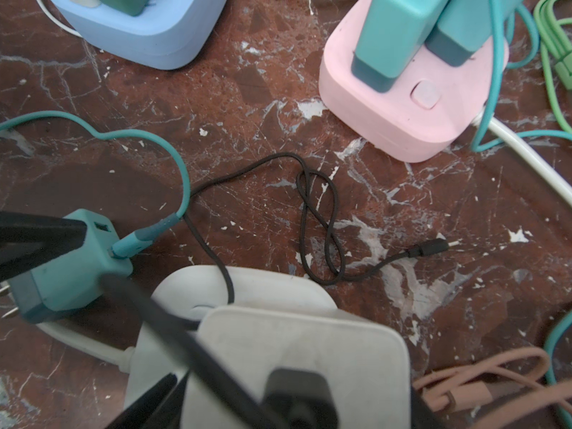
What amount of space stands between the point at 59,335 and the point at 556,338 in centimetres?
28.4

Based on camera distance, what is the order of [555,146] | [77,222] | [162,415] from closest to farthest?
1. [162,415]
2. [77,222]
3. [555,146]

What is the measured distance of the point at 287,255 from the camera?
0.153 m

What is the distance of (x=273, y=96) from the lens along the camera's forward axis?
0.577 feet

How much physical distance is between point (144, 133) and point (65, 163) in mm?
58

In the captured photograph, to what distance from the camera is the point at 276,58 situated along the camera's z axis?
0.182 m

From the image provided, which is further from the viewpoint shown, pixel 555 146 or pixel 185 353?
pixel 555 146

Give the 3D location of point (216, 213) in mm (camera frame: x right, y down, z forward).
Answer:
(-45, -1, 158)

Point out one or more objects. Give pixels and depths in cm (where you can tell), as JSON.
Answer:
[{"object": "white plug", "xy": [309, 345], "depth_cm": 6.2}, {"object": "pale blue socket block", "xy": [149, 37], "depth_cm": 15.0}, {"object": "thin braided black cable", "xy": [319, 222]}, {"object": "pink socket block", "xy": [401, 111], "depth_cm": 13.8}]

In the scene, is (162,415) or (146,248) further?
(146,248)

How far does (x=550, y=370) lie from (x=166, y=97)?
0.290 m

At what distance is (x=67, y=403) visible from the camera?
0.137 m

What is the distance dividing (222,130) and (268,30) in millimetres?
86

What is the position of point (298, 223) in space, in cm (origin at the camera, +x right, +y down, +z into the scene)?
(0.8, 0.6, 15.7)

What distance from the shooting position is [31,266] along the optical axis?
104 millimetres

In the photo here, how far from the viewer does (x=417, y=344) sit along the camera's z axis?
0.141 metres

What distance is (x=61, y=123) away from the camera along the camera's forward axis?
17.2cm

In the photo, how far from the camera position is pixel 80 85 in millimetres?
179
